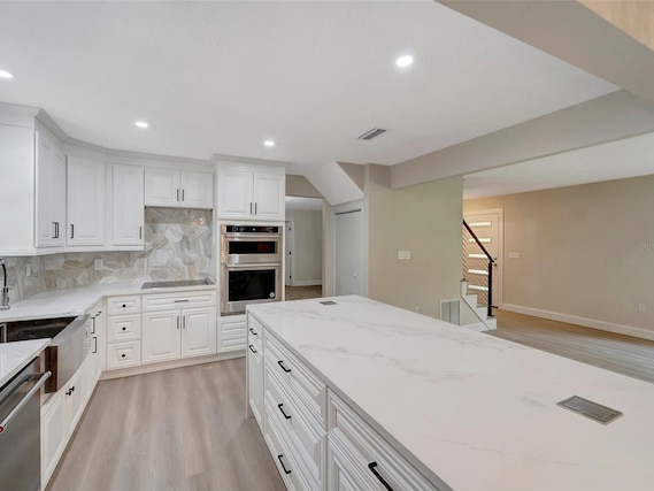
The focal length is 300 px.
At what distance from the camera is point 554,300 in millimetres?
5669

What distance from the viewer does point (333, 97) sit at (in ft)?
6.81

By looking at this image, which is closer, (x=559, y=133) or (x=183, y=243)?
(x=559, y=133)

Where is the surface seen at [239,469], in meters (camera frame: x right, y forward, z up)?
(-0.55, 1.81, -1.39)

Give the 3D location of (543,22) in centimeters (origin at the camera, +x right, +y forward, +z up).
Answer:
(78, 112, 81)

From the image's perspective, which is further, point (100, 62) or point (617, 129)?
point (617, 129)

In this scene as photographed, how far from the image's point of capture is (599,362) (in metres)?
3.71

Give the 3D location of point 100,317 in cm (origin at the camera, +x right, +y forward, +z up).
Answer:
(-216, 271, -69)

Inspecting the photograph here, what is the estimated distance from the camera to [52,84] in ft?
5.96

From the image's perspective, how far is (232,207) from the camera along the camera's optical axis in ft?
11.4

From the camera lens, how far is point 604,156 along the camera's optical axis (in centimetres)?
369

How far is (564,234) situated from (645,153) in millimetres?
2220

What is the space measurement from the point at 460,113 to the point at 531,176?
3052 millimetres

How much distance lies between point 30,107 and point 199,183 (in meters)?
1.66

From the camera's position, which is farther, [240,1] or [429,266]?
[429,266]

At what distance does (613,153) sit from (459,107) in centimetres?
259

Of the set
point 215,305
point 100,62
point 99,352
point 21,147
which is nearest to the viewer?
point 100,62

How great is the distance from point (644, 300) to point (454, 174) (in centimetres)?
402

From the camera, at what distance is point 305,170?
4.23m

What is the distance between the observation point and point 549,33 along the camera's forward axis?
1187 millimetres

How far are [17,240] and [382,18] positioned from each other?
2851 mm

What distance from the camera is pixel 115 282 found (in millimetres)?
3421

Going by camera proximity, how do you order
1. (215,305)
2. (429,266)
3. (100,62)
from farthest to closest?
1. (429,266)
2. (215,305)
3. (100,62)
